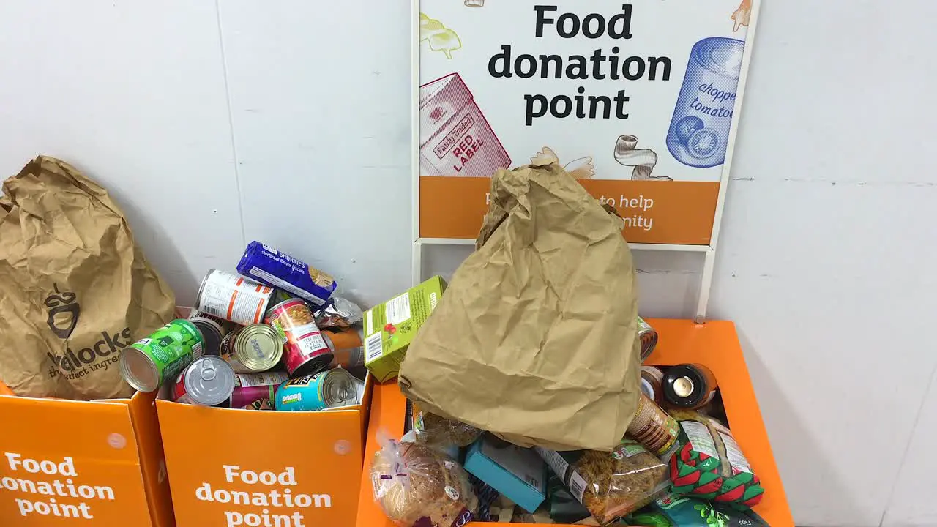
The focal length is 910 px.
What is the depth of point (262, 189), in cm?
137.1
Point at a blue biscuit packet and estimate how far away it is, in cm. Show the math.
Location: (286, 273)
Edges: (244, 255), (331, 293)
Span in pixels = √((331 - 244)² + (293 - 255)²) = 95 px
Real span ≈ 14.1 cm
Distance = focal length · real span / span in pixels = 910 · 14.1 / 95 = 135.1 cm
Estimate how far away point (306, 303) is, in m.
1.37
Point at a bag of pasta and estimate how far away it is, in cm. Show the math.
Location: (611, 479)
Edges: (537, 452), (669, 484)
Span in pixels = √((669 - 537)² + (484 - 452)²) = 136 px
Real span ≈ 17.3 cm
Distance = focal length · real span / span in pixels = 910 · 17.3 / 136 = 115.8 cm
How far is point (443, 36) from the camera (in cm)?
123.2
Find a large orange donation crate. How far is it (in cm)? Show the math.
Location: (667, 353)
Edges: (367, 439), (757, 401)
Span in pixels = √((757 - 367)² + (439 - 401)²) = 392 px
Real span ≈ 55.8 cm
Distance = focal length · real span / span in pixels = 910 · 55.8 / 392 = 129.5 cm
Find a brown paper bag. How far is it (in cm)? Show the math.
Location: (537, 322)
Edges: (517, 443), (559, 167)
Span in pixels = √((559 - 517)² + (443 - 167)²) = 279 px
Real span ≈ 33.8 cm
Distance = focal length · real span / span in pixels = 910 · 33.8 / 279 = 110.2 cm
